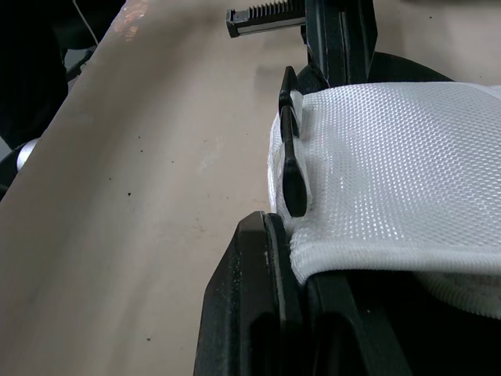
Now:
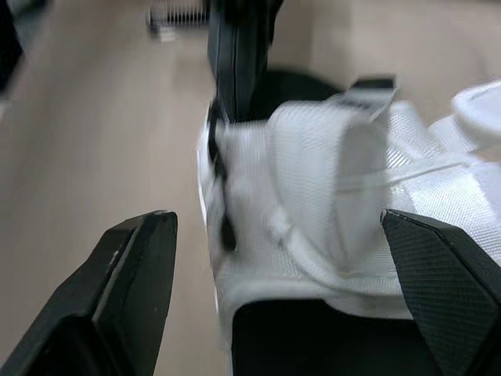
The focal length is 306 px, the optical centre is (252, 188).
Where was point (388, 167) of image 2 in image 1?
out of view
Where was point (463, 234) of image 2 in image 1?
on the gripper
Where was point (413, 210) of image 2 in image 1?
out of view
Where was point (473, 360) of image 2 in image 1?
on the gripper
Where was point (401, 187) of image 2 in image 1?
out of view
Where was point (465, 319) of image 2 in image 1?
on the gripper
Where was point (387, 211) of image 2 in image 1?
out of view
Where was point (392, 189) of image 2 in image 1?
out of view
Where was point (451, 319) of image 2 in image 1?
on the gripper
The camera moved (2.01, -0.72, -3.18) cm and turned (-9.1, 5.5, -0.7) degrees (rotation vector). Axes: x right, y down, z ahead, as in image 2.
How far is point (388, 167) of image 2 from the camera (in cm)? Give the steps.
Same point in image 1: out of view, so can't triangulate
Depth: about 12.6 cm
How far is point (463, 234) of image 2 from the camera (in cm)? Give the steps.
Same point in image 1: it moves with the camera, so can't triangulate
Depth: about 7.5 cm
